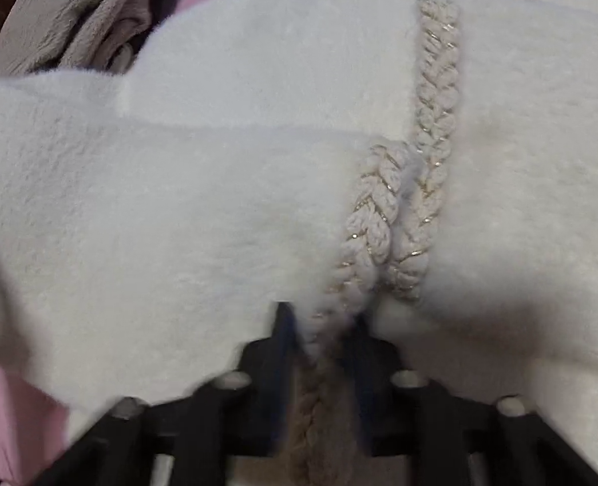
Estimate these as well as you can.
Which of these is closer to the viewer: point [150, 52] or point [322, 206]? Reply in plain English.
Answer: point [322, 206]
Say the depth of point [310, 268]. I need it in centimeters. Reply in plain English.
Answer: Approximately 11.8 cm.
Between point [434, 192] and point [72, 30], which is at greater depth? Reply in plain English.
Answer: Point [72, 30] is deeper.
Where along the depth axis is point [371, 315], counting from the camera, in centimeters? Reply in plain English.
Answer: Estimated at 11.6 cm.
